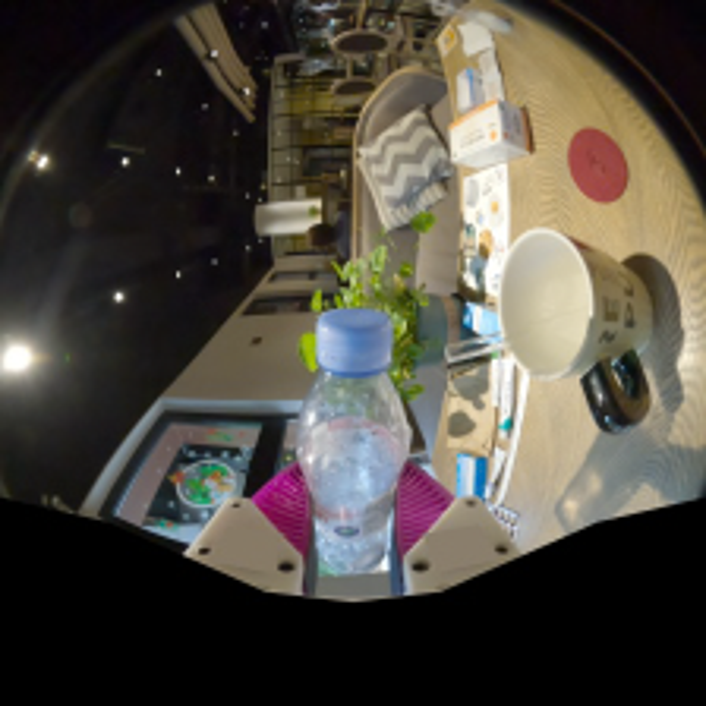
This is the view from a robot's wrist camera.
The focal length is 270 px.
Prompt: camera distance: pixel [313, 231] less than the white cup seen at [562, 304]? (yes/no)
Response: No

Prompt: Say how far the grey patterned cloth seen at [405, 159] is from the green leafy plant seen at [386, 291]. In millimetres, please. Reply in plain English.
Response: The distance of the grey patterned cloth seen at [405, 159] from the green leafy plant seen at [386, 291] is about 861 millimetres.

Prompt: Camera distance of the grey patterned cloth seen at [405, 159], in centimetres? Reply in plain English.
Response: Looking through the camera, the grey patterned cloth seen at [405, 159] is about 92.4 centimetres away.

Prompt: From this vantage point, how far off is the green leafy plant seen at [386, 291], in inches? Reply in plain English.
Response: The camera sees the green leafy plant seen at [386, 291] at a depth of 17.6 inches.

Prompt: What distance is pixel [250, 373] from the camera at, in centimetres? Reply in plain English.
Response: Looking through the camera, pixel [250, 373] is about 222.6 centimetres away.

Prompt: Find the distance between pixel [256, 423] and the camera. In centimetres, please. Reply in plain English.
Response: Looking through the camera, pixel [256, 423] is about 177.1 centimetres away.

